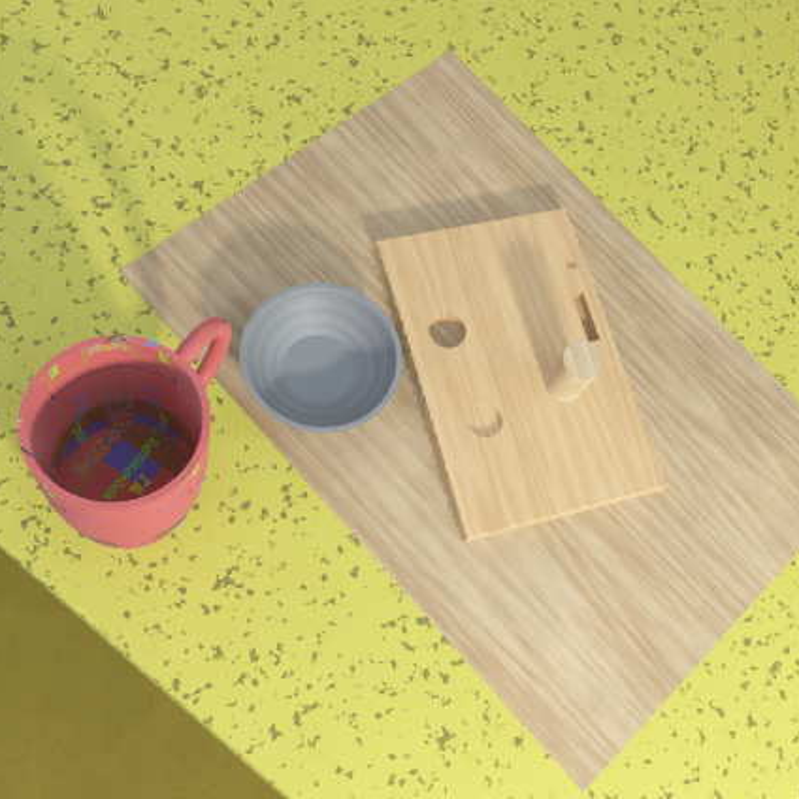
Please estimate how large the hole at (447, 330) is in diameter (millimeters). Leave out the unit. 22
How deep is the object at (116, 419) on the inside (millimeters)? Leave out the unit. 100
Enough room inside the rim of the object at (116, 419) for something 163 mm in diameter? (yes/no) No
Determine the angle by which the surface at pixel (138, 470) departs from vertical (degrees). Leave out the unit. 90
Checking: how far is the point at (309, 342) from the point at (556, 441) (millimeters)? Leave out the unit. 153
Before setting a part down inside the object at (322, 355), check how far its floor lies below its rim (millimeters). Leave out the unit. 20
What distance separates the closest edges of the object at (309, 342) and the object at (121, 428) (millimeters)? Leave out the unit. 14
